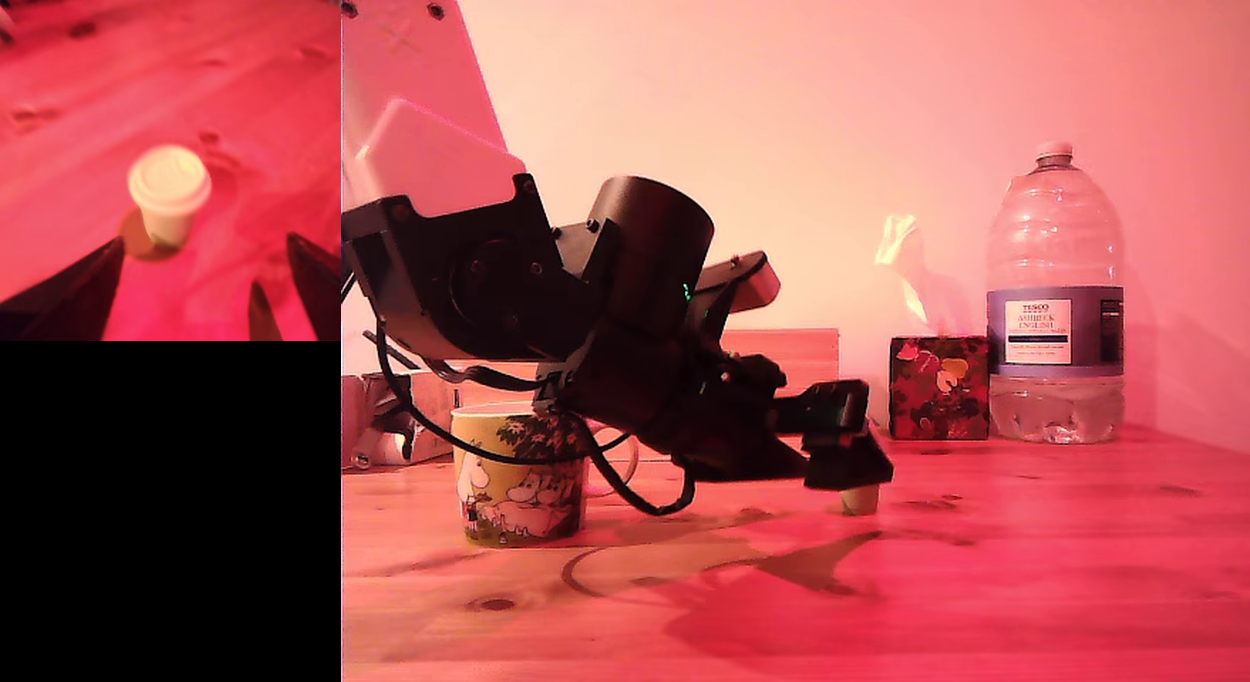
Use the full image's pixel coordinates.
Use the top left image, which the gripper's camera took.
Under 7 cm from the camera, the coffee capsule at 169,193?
no
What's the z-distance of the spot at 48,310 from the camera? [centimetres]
7.9 cm
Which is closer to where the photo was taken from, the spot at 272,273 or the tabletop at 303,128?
the spot at 272,273
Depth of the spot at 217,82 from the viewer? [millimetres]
279 mm
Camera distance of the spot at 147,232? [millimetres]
164 mm
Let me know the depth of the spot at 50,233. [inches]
6.7 in
